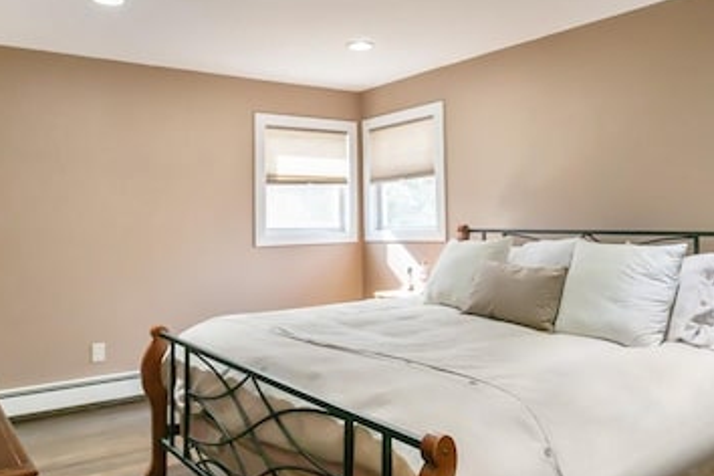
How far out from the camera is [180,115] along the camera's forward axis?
4540mm

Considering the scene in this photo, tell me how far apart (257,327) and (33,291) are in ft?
6.31

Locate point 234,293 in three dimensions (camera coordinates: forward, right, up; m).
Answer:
(4.79, -0.93, -0.42)

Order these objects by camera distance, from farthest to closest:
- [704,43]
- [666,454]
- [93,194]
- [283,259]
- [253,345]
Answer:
[283,259]
[93,194]
[704,43]
[253,345]
[666,454]

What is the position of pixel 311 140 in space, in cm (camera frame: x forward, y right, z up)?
(519, -37, 79)

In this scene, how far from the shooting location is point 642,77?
3421mm

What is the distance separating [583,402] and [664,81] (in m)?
2.08

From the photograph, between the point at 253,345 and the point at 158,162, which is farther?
the point at 158,162

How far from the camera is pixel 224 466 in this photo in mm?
2534

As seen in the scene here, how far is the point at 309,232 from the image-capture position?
17.1 feet

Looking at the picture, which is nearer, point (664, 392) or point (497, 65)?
point (664, 392)

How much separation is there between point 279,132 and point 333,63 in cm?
83

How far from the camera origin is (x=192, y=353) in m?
2.72

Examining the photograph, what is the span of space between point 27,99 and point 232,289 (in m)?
1.88

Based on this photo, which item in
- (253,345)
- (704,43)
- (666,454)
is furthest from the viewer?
(704,43)

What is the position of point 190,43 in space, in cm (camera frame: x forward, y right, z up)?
(388, -101, 118)

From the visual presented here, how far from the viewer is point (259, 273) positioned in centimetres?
490

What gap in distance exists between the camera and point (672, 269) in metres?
2.83

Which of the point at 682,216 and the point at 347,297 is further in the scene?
the point at 347,297

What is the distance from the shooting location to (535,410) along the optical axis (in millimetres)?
1828

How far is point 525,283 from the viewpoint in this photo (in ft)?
10.1

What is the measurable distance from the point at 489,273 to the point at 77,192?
2687mm

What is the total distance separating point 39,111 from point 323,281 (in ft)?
7.98
